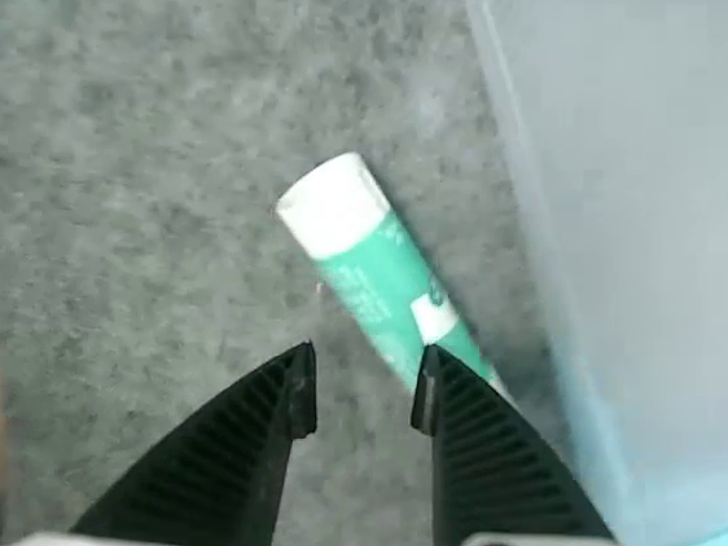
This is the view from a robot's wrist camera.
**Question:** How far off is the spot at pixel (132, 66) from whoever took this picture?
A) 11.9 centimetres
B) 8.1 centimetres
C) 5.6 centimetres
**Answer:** A

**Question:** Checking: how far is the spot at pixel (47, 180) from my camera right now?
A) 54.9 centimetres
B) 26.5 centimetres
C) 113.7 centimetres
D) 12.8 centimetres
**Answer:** D

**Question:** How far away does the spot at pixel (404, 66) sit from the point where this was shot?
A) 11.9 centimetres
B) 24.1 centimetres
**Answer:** A

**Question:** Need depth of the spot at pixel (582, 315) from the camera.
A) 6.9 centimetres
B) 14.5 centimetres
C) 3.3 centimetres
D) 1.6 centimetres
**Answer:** B

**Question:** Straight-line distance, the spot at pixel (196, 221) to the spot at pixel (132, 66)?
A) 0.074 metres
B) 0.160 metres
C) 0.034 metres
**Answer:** C

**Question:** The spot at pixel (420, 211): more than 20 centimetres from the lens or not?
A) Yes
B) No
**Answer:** B

